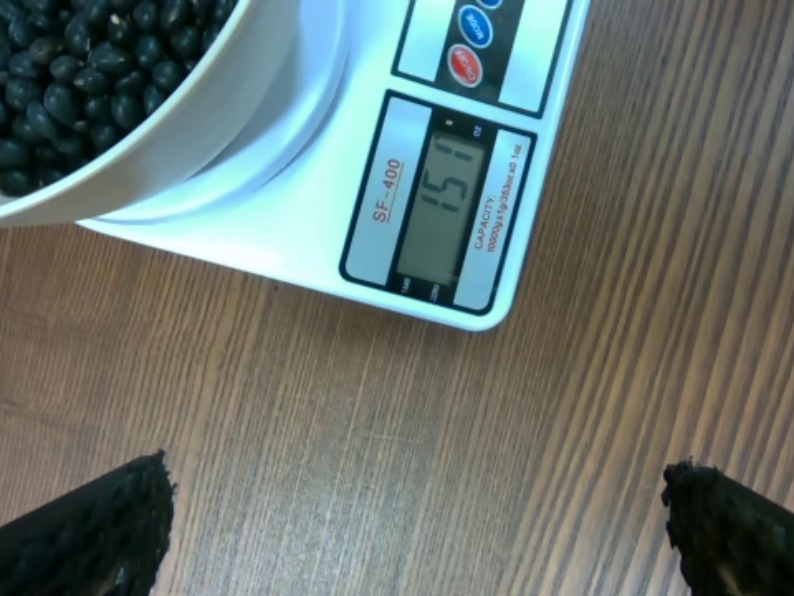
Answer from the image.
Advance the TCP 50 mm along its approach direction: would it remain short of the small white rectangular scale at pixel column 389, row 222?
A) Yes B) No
A)

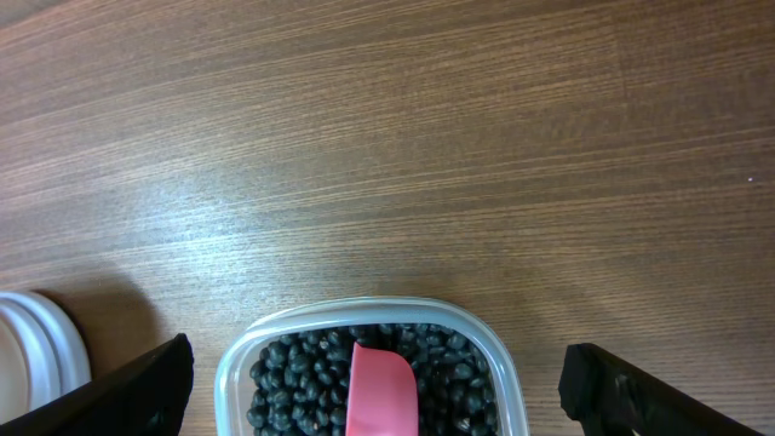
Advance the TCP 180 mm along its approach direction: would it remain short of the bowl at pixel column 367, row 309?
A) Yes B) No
B)

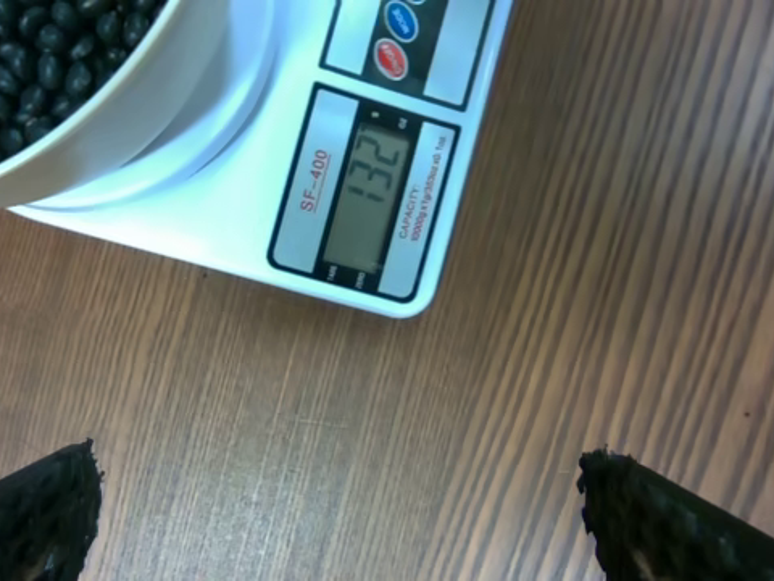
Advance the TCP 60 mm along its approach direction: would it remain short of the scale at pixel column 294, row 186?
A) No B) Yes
B)

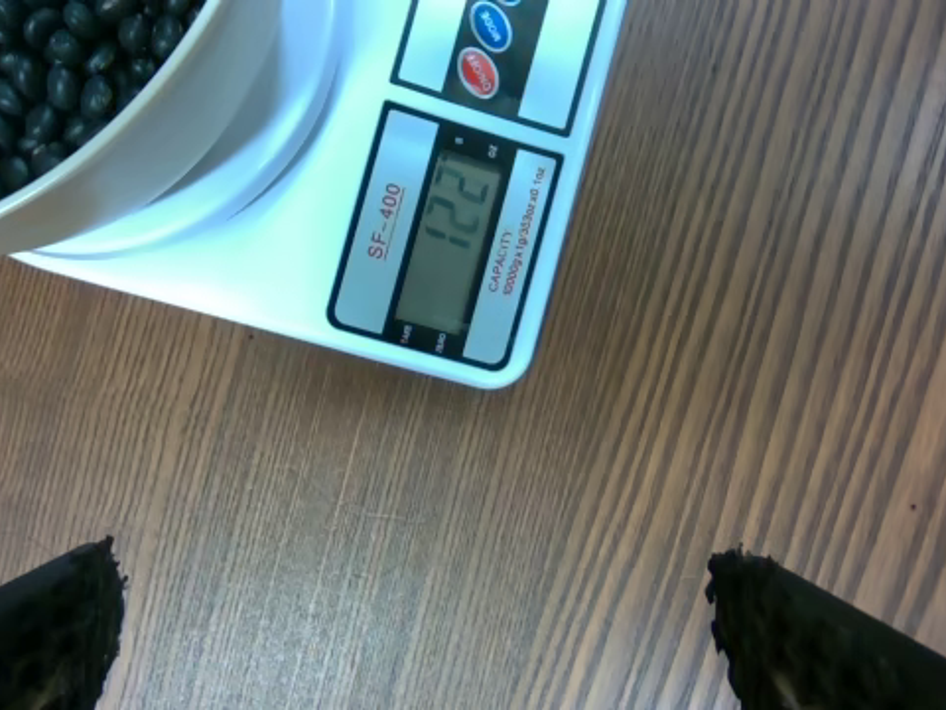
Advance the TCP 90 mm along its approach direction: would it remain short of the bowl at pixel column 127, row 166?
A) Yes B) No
B)

